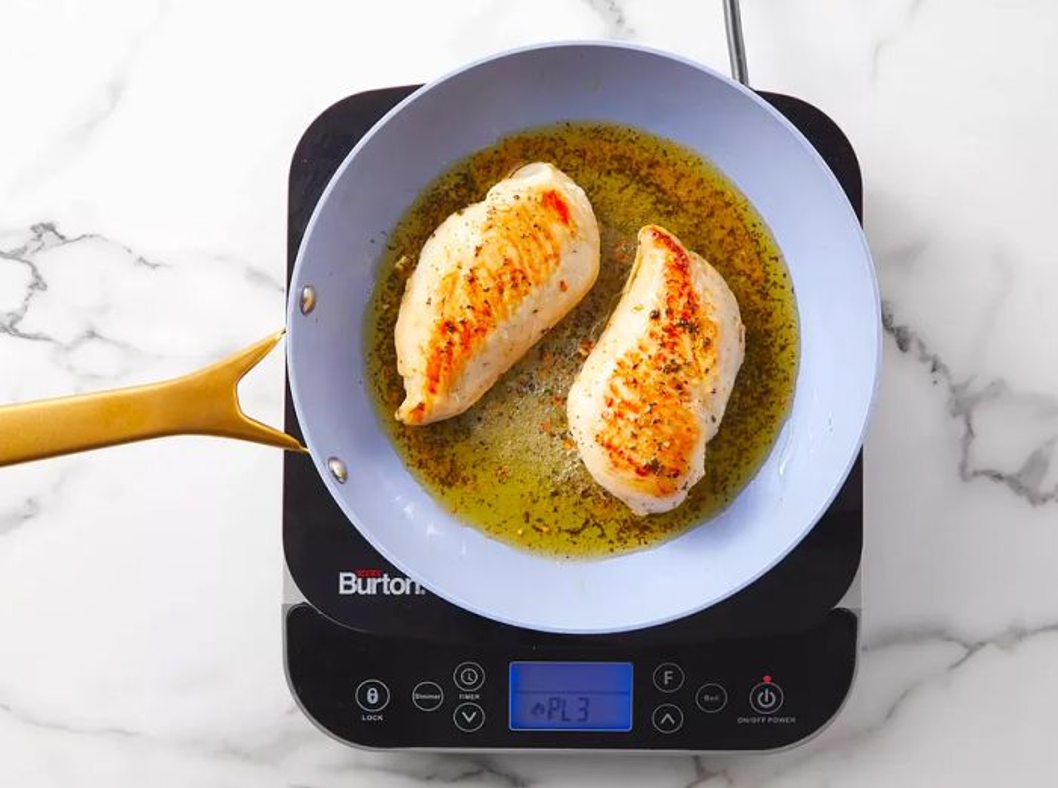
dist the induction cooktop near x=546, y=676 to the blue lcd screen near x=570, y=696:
1.7 centimetres
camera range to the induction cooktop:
93.6 centimetres
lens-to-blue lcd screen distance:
93.7 centimetres
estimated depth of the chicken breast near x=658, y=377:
91.0 centimetres
